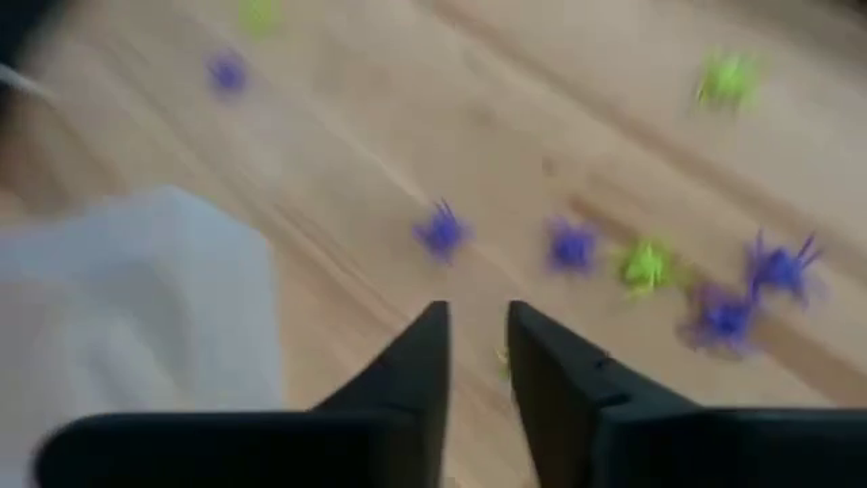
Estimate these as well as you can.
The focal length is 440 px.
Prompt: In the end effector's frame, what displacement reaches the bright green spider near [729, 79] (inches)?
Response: Right by 4.8 inches, up by 2.2 inches and forward by 4.6 inches.

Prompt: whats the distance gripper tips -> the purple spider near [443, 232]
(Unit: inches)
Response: 4.8 inches.

